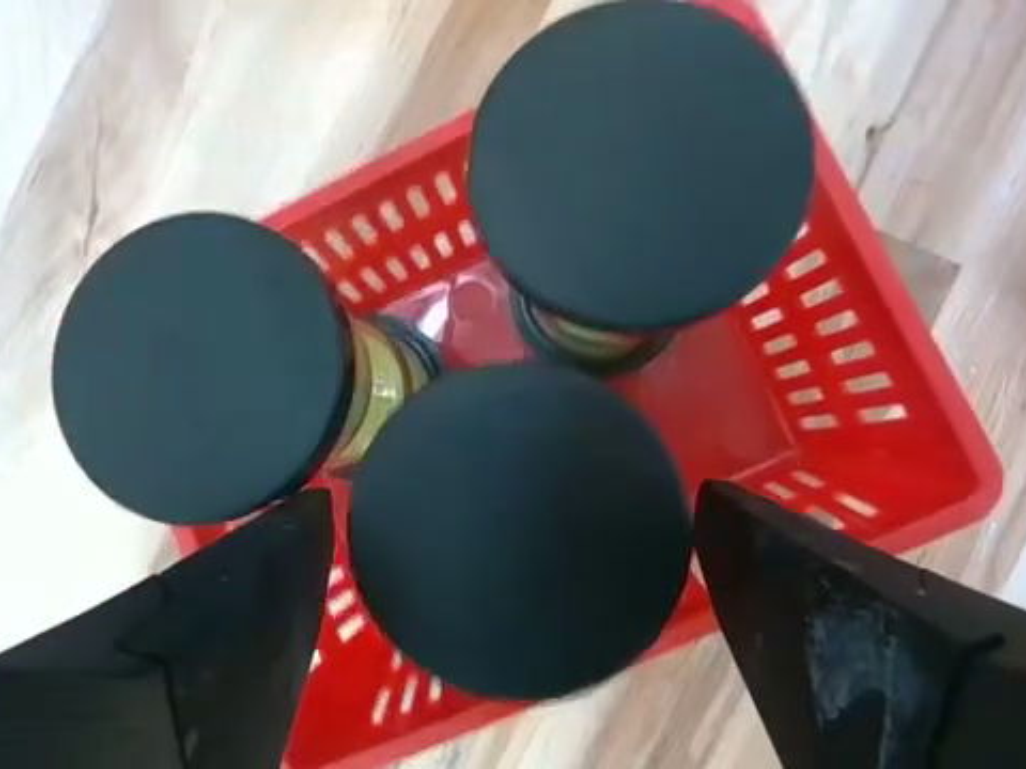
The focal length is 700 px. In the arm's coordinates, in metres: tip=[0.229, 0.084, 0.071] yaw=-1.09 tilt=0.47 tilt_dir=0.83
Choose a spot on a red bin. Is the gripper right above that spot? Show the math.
Red bin: at (883, 462)
Spot straight below the gripper: (523, 511)
Offset right in the image: about 0.073 m
Offset up in the image: about 0.007 m
Image right, in the arm's axes = (cos(yaw), sin(yaw)) = (cos(-1.09), sin(-1.09)) = (0.462, -0.887)
Image up, in the arm's axes = (-sin(yaw), cos(yaw)) = (0.887, 0.462)
Move = offset right * image right + offset up * image up = 0.073 * (0.462, -0.887) + 0.007 * (0.887, 0.462) = (0.040, -0.062) m
Goal = tip + move = (0.229, 0.084) + (0.040, -0.062) = (0.269, 0.022) m
Distance to move = sqrt(0.040^2 + (-0.062)^2) = 0.074 m
Lined up (within 0.02 m)? 0.074 >= 0.02, so no
